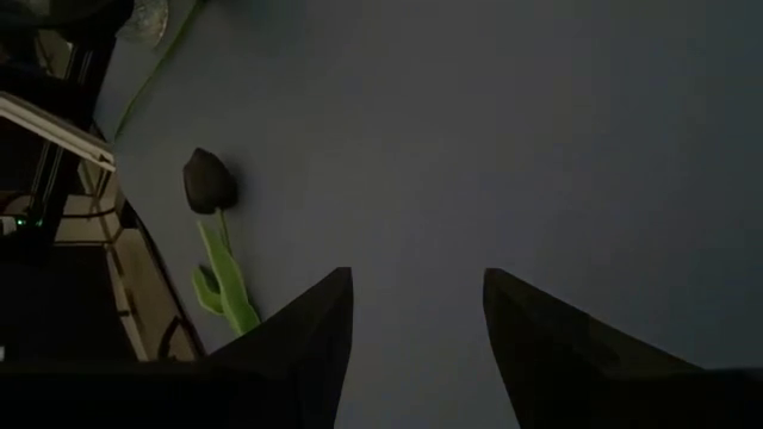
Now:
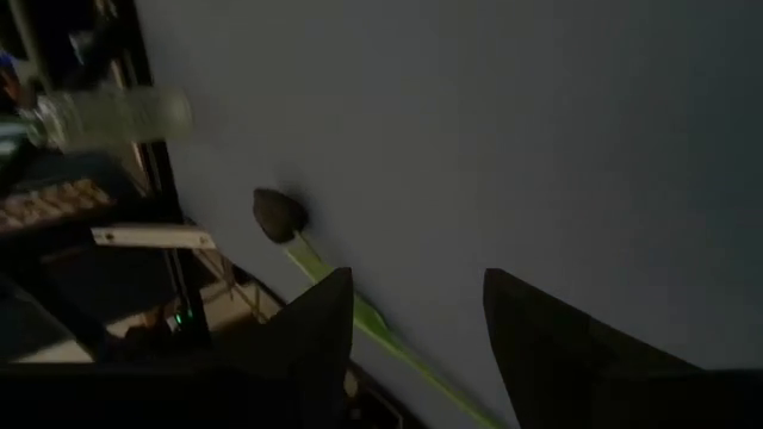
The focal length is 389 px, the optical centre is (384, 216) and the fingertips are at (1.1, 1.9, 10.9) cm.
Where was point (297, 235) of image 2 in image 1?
[218, 212]
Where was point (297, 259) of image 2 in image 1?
[206, 236]
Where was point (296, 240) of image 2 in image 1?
[214, 216]
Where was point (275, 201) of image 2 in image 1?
[212, 169]
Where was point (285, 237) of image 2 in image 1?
[205, 209]
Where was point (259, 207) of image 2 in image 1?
[192, 168]
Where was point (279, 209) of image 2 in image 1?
[213, 179]
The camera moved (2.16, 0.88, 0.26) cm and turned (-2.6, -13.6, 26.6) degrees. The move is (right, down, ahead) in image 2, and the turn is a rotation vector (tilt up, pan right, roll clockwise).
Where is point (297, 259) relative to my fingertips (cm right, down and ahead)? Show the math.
Match in image 1: (206, 236)
Lens distortion: small
Corrected for the turn = (206, 236) rotated by (2.6, 13.6, -26.6) degrees = (327, 270)
Disparity in x = 327 − 297 = 30 px
Pixels from centre = 327 − 384 = -57 px
Depth = (focal length × move right − pixels from centre × move ahead) / disparity = (389 × 2.16 − (-57) × 0.26) / 30 = (840.24 − (-14.82)) / 30 = 855.06 / 30 = 28.5 cm
Right of the camera = (x − centre x) × depth / focal length = (297 − 384) × 28.5 / 389 = -6.4 cm
Down from the camera = (y − centre y) × depth / focal length = (259 − 216) × 28.5 / 389 = 3.2 cm
Offset = (right, down, depth) − fingertips = (-6.4, 3.2, 28.5) − (1.1, 1.9, 10.9) = (-7.5, 1.3, 17.6) cm
Between the fingers? no
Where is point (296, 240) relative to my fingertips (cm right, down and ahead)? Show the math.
Match in image 1: (214, 216)
Lens distortion: small
Corrected for the turn = (214, 216) rotated by (2.6, 13.6, -26.6) degrees = (325, 250)
Disparity in x = 325 − 296 = 29 px
Pixels from centre = 325 − 384 = -59 px
Depth = (focal length × move right − pixels from centre × move ahead) / disparity = (389 × 2.16 − (-59) × 0.26) / 29 = (840.24 − (-15.34)) / 29 = 855.58 / 29 = 29.5 cm
Right of the camera = (x − centre x) × depth / focal length = (296 − 384) × 29.5 / 389 = -6.7 cm
Down from the camera = (y − centre y) × depth / focal length = (240 − 216) × 29.5 / 389 = 1.8 cm
Offset = (right, down, depth) − fingertips = (-6.7, 1.8, 29.5) − (1.1, 1.9, 10.9) = (-7.8, -0.1, 18.6) cm
Between the fingers? no
